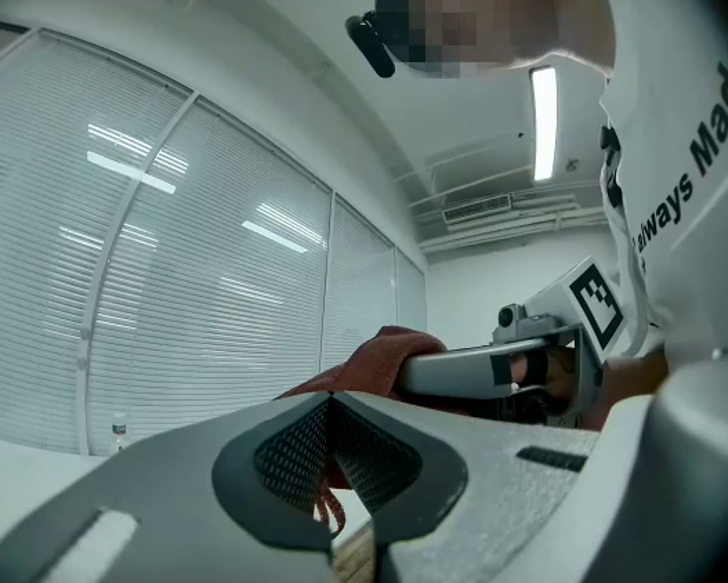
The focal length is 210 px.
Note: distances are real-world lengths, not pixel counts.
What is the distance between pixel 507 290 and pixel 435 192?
157.9 centimetres

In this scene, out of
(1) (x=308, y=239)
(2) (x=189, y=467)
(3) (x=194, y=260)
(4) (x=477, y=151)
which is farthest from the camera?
(4) (x=477, y=151)

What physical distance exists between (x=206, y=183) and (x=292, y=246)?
495 millimetres

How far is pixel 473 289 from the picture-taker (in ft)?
8.98

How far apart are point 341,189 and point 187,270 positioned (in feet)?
3.86

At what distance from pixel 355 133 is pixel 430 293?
2.19m

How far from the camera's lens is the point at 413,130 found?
1747mm

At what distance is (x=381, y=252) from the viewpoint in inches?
72.51

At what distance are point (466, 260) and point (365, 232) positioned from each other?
1.97 meters

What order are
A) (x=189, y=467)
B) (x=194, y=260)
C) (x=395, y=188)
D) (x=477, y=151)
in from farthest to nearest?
1. (x=395, y=188)
2. (x=477, y=151)
3. (x=194, y=260)
4. (x=189, y=467)

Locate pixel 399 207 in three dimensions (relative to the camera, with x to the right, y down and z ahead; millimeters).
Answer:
(442, -996, 2407)

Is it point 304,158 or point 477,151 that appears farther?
point 477,151

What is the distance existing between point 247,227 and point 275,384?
717 mm

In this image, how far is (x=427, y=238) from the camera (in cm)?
296.9

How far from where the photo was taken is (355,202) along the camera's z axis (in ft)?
5.12

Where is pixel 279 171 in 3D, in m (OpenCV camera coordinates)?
(-0.442, -0.657, 0.984)

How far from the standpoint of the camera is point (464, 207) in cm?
233.3

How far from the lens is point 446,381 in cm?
13.4

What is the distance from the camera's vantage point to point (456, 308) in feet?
8.92

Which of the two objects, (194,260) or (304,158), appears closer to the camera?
(194,260)

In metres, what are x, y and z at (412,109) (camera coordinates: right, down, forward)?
(0.488, -1.652, 1.558)

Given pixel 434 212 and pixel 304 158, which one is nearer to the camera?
pixel 304 158

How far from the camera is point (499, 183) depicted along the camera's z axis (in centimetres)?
235.9
